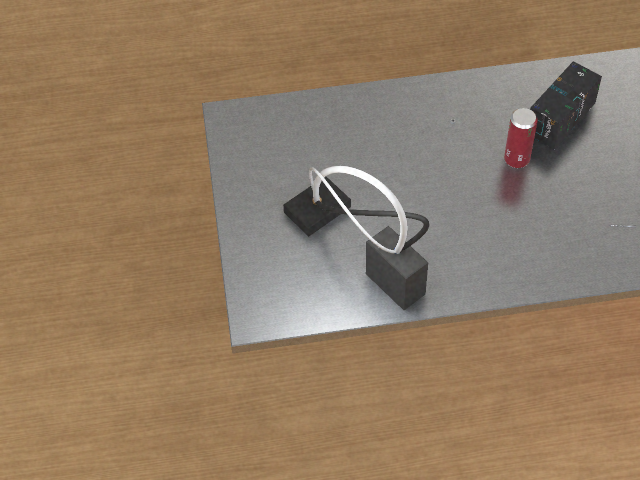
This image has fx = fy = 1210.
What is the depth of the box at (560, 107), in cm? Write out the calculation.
True span ~ 18.3 cm
Edge pixels: (534, 138), (592, 71)
Span in pixels = sqrt((592 - 534)**2 + (138 - 71)**2) = 89 px
Depth = focal length * true span / span in pixels = 1210 * 18.3 / 89 = 248.8 cm
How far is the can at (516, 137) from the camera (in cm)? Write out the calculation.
True span ~ 4.9 cm
Edge pixels: (508, 136), (533, 140)
Span in pixels = sqrt((533 - 508)**2 + (140 - 136)**2) = 25 px
Depth = focal length * true span / span in pixels = 1210 * 4.9 / 25 = 237.2 cm
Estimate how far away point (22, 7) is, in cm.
371.4
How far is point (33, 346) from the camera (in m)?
3.032
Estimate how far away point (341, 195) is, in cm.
240.2
